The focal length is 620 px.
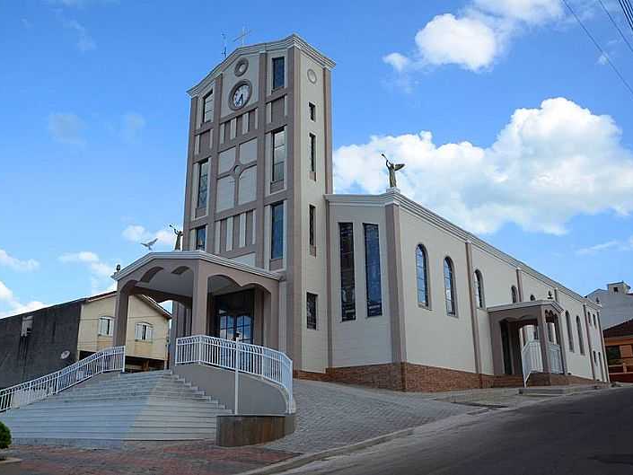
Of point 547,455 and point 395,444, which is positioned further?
point 395,444

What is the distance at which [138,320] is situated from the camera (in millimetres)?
36284

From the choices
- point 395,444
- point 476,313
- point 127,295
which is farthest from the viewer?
point 476,313

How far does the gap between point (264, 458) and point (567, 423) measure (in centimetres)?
643

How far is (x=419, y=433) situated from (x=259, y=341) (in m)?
11.5

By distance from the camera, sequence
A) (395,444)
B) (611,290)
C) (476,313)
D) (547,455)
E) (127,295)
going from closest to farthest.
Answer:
(547,455)
(395,444)
(127,295)
(476,313)
(611,290)

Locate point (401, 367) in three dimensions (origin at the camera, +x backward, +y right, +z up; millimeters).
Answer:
(-22330, 3042, -4645)

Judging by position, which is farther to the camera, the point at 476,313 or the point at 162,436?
the point at 476,313

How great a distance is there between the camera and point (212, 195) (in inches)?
1093

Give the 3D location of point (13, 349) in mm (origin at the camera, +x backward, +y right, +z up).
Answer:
(-35181, -17176, -6368)

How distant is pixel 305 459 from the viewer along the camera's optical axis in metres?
10.3

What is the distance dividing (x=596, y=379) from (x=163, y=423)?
120ft

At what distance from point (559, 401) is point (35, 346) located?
90.0 ft

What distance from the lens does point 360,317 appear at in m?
23.9

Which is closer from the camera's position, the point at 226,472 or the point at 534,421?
the point at 226,472

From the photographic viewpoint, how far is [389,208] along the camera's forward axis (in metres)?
24.3

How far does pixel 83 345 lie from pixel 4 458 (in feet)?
77.1

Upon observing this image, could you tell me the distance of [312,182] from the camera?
25.7 meters

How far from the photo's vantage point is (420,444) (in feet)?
36.8

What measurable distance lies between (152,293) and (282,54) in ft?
38.7

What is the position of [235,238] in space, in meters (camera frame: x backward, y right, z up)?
(-26.33, -3.42, -0.04)

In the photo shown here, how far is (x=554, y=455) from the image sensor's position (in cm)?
883

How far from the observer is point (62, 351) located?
1293 inches
